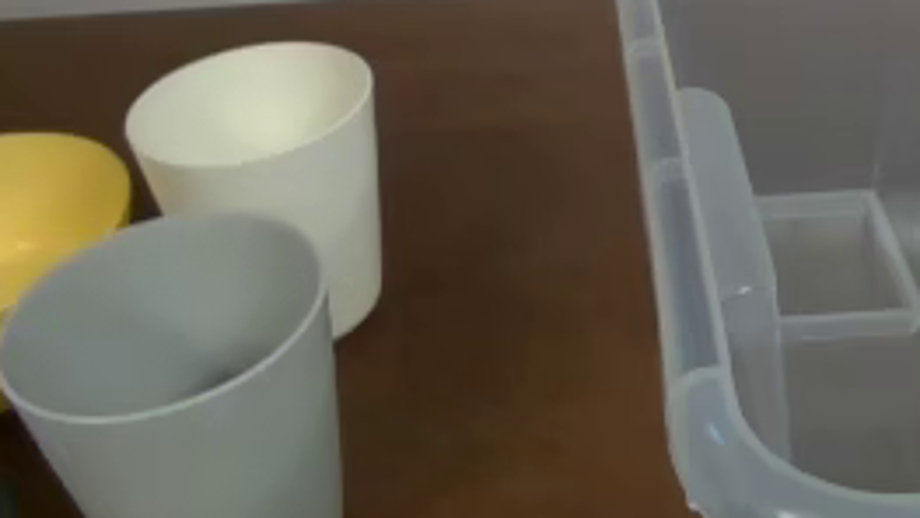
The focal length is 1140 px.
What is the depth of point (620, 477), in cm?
32.1
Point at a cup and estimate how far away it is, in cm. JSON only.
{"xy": [253, 124], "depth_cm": 37.8}
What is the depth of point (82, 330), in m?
0.282
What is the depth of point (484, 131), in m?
0.497
